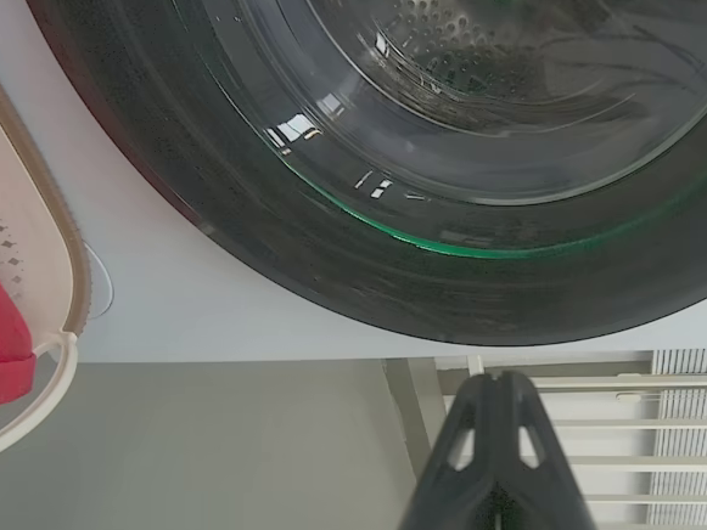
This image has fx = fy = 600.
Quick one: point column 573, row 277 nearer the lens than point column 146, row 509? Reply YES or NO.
YES.
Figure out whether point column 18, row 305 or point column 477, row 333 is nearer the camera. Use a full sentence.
Between point column 477, row 333 and point column 18, row 305, the lens is nearest to point column 477, row 333.
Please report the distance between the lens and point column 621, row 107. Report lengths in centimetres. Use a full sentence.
In camera coordinates, point column 621, row 107 has a depth of 39.1cm.
